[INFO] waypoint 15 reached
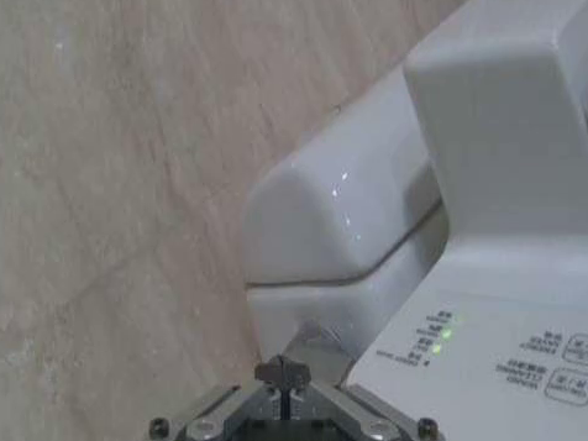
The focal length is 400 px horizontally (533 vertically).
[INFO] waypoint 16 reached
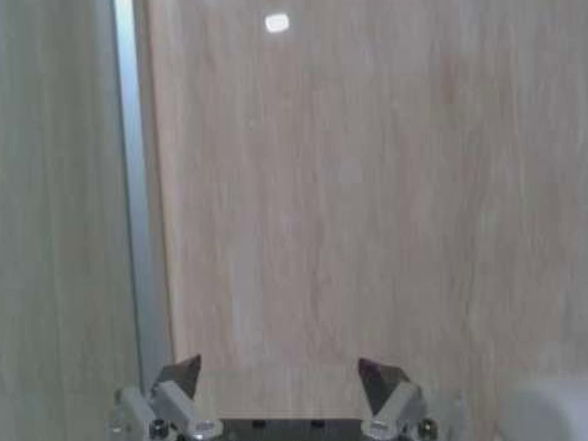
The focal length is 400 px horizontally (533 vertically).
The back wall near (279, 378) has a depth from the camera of 484 millimeters.
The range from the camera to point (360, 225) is 498 millimeters.
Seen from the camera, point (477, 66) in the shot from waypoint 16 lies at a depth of 513 millimeters.
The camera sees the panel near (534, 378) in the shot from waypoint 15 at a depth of 143 millimeters.
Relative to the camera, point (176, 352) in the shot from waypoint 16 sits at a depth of 478 millimeters.
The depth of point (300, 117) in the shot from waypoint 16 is 504 millimeters.
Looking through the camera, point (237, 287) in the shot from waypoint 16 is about 489 millimeters away.
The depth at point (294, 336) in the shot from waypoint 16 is 487 millimeters.
